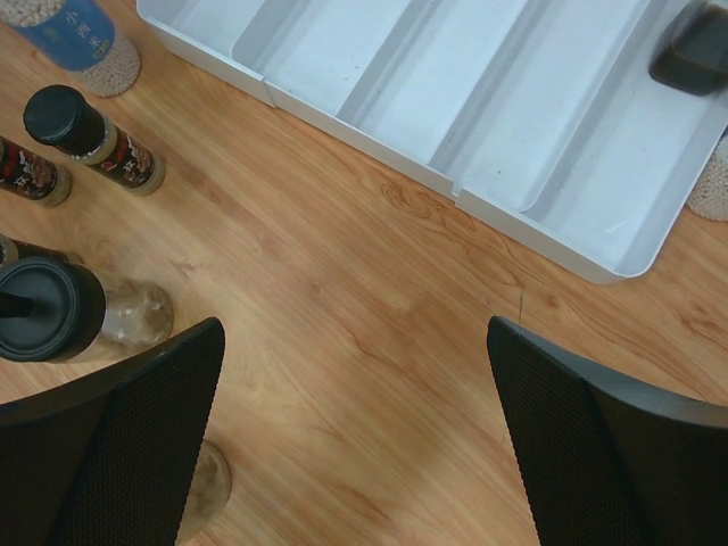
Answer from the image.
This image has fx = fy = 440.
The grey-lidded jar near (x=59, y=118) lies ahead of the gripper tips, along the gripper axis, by 17 cm.
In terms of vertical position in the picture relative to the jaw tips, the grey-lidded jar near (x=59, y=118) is further up.
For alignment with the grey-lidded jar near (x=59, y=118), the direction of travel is left.
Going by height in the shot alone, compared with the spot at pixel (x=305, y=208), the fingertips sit lower.
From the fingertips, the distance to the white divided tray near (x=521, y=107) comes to 29 cm.
